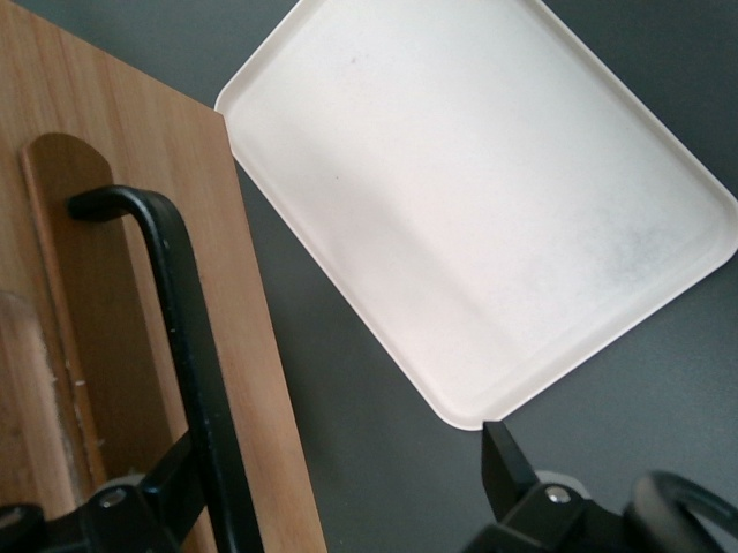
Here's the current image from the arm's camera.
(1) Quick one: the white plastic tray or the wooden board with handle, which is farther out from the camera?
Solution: The white plastic tray
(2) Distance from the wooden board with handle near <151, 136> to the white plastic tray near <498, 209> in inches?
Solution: 10.2 in
